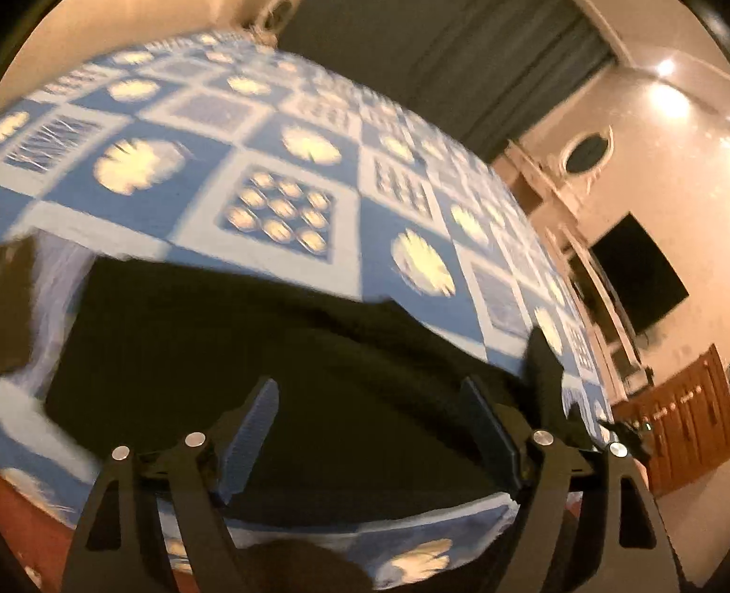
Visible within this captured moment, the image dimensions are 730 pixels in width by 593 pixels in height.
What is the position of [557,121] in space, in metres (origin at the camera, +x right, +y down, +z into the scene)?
(2.191, -2.039, 2.345)

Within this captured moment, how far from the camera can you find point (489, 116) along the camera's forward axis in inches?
96.92

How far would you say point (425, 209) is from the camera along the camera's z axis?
0.585 metres

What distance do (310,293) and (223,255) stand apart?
9.8 cm

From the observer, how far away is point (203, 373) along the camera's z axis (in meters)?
0.189

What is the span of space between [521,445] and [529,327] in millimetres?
574

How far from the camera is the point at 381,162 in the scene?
61.5cm

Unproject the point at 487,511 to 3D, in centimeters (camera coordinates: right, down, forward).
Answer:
(13.7, 23.9, 23.9)

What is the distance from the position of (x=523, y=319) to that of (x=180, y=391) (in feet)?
1.993

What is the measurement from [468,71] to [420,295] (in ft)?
9.644

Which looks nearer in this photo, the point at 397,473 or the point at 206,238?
the point at 397,473

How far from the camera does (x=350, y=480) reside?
19.6 centimetres

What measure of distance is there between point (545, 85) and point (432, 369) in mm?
3507

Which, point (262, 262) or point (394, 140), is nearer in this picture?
point (262, 262)

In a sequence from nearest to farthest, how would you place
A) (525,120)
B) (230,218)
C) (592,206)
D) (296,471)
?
(296,471) < (230,218) < (592,206) < (525,120)

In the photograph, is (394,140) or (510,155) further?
(510,155)

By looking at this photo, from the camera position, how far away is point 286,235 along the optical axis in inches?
12.93

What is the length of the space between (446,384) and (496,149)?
3.354 metres

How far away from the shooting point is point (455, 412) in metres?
0.283

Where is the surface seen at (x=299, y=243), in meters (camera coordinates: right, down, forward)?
(-0.076, -0.062, 0.331)

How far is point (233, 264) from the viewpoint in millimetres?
268

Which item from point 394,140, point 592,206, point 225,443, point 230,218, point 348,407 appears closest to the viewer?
point 225,443

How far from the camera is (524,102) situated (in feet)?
7.463
